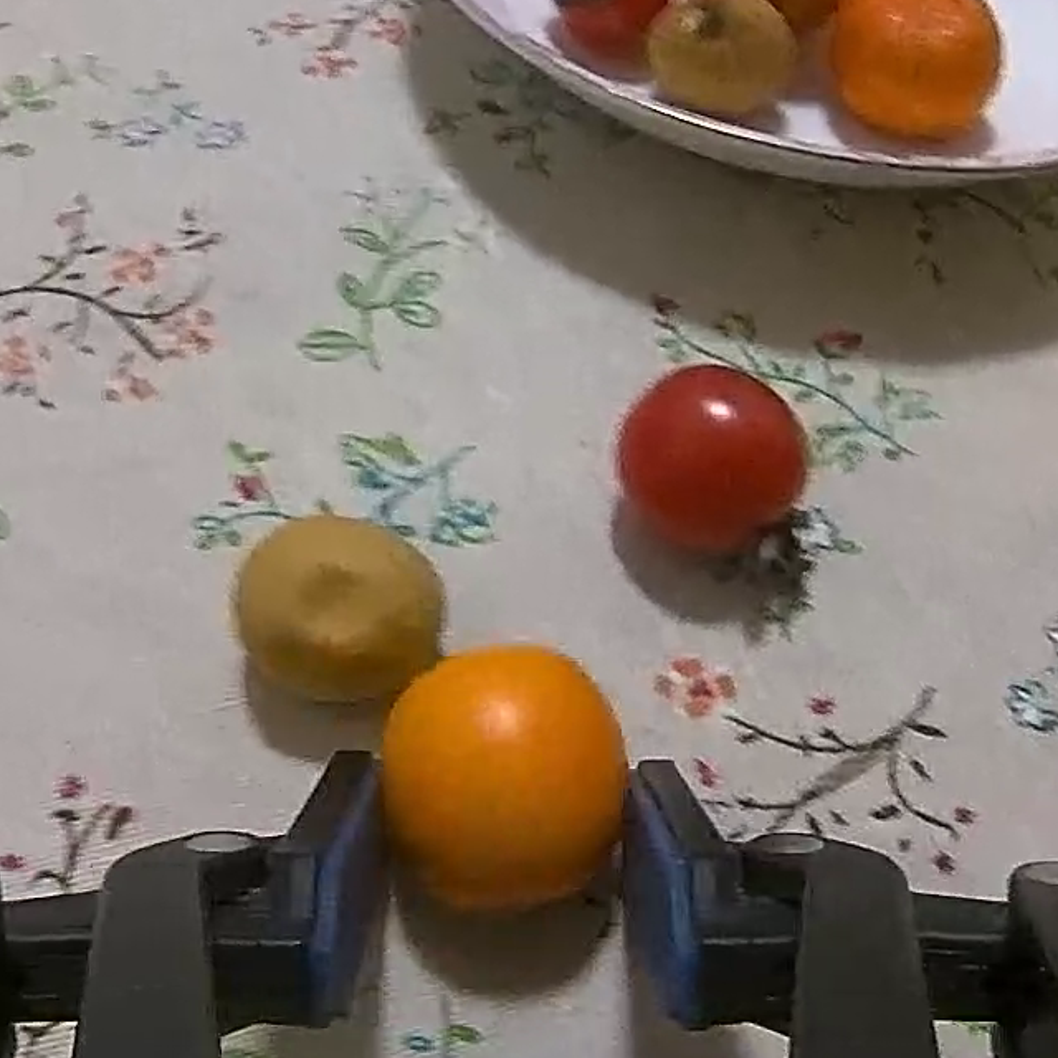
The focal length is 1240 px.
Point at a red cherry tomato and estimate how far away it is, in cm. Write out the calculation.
Position in the image: (713, 450)
Opposite edges: (645, 524), (776, 393)
Apparent span = sqrt((776 - 645)**2 + (524 - 393)**2) = 185 px
True span ~ 2.7 cm
Depth = focal length * true span / apparent span = 1240 * 2.7 / 185 = 18.1 cm
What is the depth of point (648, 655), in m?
0.178
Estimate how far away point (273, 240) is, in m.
0.219
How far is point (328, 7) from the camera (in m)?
0.261
